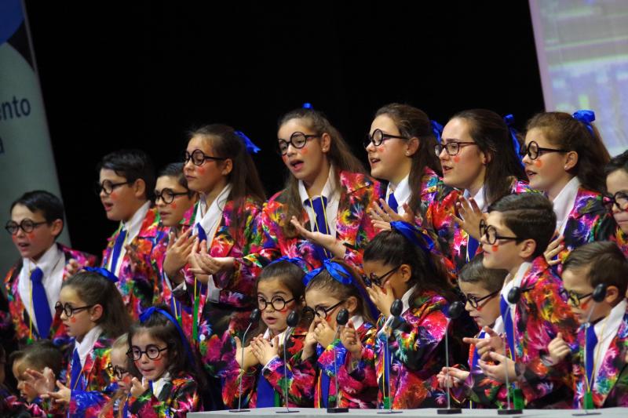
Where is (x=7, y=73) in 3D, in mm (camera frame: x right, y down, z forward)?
(-1886, -835, 13305)

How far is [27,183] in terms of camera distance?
13.3 m

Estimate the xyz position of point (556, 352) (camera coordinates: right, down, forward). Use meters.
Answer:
(0.69, 0.41, 6.18)

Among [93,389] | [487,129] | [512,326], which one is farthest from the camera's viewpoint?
[93,389]

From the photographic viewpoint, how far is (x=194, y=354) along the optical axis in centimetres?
938

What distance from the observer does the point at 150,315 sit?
932 centimetres

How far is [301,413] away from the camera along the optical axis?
646 centimetres

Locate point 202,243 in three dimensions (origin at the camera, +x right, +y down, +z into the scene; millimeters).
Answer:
(-489, 152, 9523)

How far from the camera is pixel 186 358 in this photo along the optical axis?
9250mm

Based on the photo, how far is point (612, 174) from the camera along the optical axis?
24.4 feet

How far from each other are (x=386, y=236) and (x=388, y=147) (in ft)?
4.00

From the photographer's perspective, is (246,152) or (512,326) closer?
(512,326)

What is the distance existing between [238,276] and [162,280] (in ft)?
4.18

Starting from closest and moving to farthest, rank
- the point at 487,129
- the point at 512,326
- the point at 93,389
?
1. the point at 512,326
2. the point at 487,129
3. the point at 93,389

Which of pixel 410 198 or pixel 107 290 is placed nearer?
pixel 410 198

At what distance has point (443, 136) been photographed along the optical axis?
8594 millimetres

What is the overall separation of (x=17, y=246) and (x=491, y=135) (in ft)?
15.4

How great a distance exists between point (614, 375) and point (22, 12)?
7952 millimetres

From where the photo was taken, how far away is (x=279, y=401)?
8578mm

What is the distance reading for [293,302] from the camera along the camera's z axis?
28.5 ft

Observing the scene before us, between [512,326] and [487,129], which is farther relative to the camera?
[487,129]

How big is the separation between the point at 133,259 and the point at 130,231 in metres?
0.70

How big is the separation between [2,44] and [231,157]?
3.66 meters
